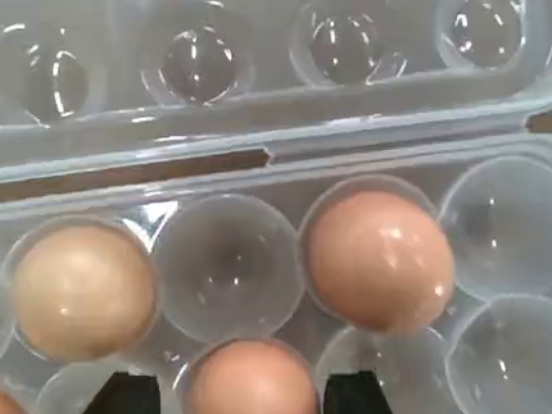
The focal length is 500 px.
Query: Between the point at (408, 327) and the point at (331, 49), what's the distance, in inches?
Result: 3.6 in.
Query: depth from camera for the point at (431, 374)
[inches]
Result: 6.8 in.
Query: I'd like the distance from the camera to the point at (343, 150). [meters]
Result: 0.152 m.
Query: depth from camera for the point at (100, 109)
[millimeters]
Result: 158 mm.
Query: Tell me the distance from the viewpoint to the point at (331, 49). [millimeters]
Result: 162 mm.
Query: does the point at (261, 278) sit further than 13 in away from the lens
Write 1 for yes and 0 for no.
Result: 0
